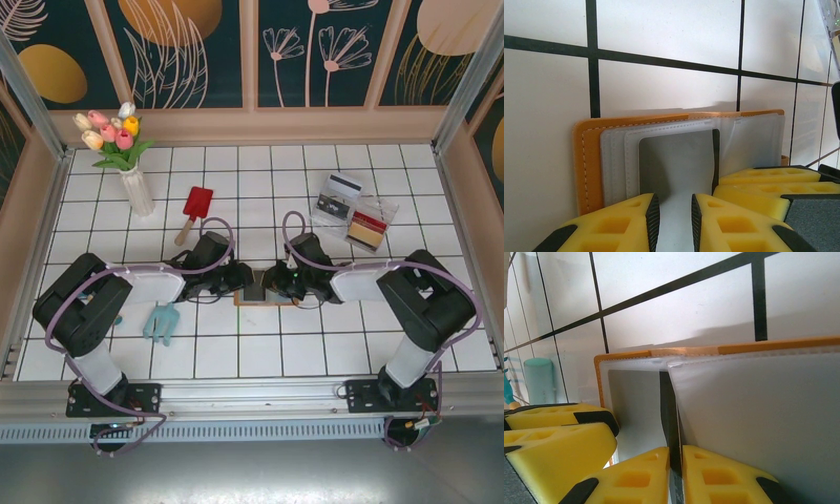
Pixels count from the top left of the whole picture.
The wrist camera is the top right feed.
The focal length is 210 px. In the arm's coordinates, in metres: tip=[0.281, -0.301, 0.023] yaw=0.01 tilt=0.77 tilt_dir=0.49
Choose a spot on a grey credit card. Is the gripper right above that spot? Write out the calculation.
Grey credit card: pixel (674, 162)
Going straight down, the gripper lands at: (662, 196)
Offset right in the image ~ 0.008 m
Offset up in the image ~ 0.015 m
Image right, in the arm's axes = (cos(yaw), sin(yaw)) = (cos(0.01), sin(0.01)) = (1.000, 0.010)
Image up, in the arm's axes = (-sin(yaw), cos(yaw)) = (-0.010, 1.000)
Move = offset right * image right + offset up * image up = 0.008 * (1.000, 0.010) + 0.015 * (-0.010, 1.000) = (0.008, 0.015) m
New position = tip + move = (0.281, -0.301) + (0.008, 0.015) = (0.289, -0.286) m
Length of the move = sqrt(0.008**2 + 0.015**2) = 0.017 m
Lined up (within 0.02 m)? 0.017 < 0.02, so yes
